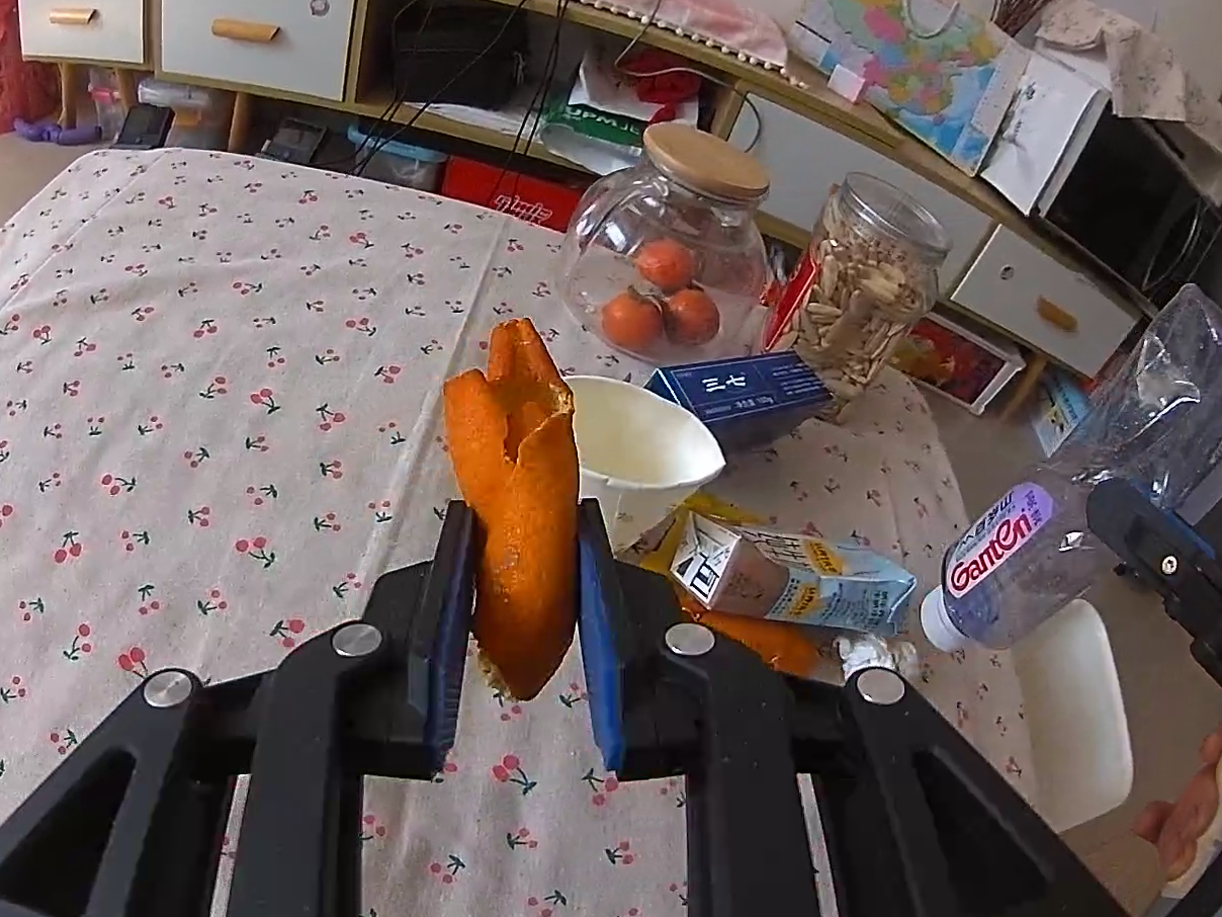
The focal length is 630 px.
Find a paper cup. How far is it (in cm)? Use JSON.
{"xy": [645, 450], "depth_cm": 25.8}
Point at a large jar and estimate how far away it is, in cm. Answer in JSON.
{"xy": [663, 263], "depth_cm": 37.0}
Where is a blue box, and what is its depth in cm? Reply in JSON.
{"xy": [752, 400], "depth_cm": 31.3}
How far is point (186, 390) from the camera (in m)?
0.296
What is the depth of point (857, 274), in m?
0.339
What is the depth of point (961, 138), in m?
0.836
